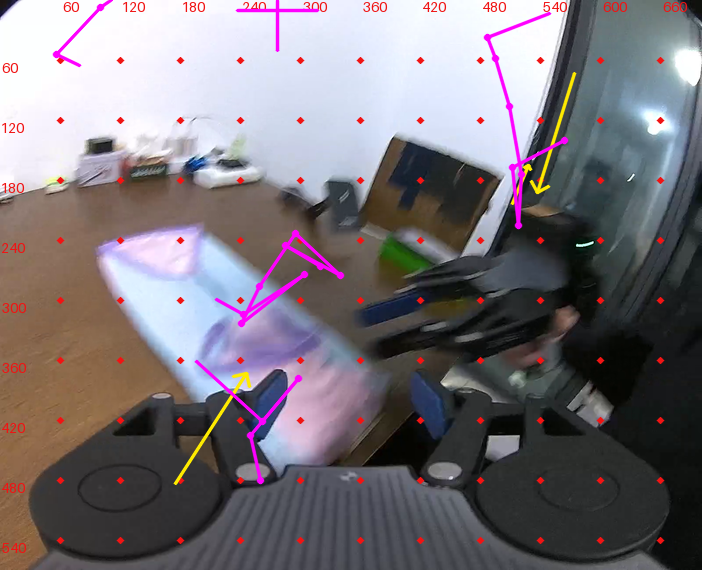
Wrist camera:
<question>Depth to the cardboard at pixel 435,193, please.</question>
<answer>It's roughly 93.1 centimeters from the lens.</answer>
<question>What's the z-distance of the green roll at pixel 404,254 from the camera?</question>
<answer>Roughly 50.6 centimeters from the viewpoint.</answer>
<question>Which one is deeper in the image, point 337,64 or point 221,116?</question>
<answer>I'd go with point 337,64.</answer>
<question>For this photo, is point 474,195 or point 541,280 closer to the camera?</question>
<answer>point 541,280</answer>
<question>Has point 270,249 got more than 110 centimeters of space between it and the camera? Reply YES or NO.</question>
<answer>NO</answer>
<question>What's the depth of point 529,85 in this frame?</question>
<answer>Around 90.4 centimeters.</answer>
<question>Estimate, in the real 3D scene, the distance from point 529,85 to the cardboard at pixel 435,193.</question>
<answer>Looks like 63.5 centimeters.</answer>
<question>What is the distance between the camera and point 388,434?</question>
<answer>It's about 23.6 centimeters away.</answer>
